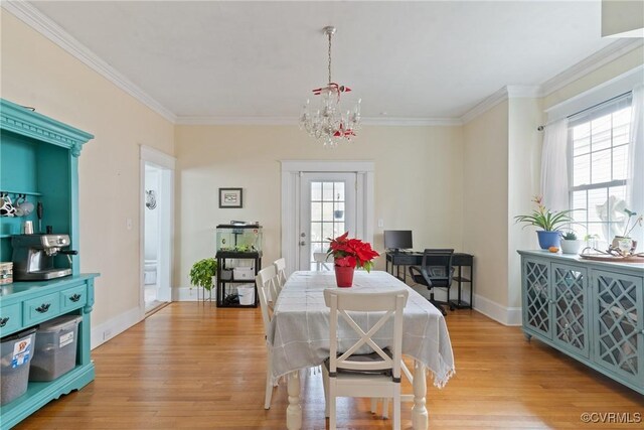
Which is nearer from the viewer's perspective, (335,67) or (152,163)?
(335,67)

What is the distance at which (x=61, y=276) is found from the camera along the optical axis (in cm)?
240

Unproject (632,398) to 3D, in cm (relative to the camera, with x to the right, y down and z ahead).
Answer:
(219, 129, 239)

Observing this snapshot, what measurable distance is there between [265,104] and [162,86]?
1237mm

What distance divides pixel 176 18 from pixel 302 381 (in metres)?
2.93

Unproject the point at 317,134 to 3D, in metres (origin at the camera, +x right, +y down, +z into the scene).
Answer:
(-0.04, -0.68, 2.85)

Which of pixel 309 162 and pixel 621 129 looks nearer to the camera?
pixel 621 129

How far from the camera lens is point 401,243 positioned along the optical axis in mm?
4957

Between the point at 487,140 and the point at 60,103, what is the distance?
15.3ft

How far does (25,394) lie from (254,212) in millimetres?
3382

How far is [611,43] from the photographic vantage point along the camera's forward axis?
2.93 metres

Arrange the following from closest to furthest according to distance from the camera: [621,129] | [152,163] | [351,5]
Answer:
1. [351,5]
2. [621,129]
3. [152,163]

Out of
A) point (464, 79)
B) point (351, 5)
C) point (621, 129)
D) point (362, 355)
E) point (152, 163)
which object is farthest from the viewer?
point (152, 163)

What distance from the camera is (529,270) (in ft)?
11.3

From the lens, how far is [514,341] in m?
3.48

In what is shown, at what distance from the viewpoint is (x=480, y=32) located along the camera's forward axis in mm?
2740

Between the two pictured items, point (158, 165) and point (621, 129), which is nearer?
point (621, 129)

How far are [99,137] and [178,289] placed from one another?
8.42ft

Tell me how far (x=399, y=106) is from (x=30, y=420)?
4685mm

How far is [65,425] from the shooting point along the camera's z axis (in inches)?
80.8

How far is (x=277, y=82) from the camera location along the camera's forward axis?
374cm

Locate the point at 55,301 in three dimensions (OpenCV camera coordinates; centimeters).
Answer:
(-177, 58, 225)

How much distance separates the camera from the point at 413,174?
5199mm
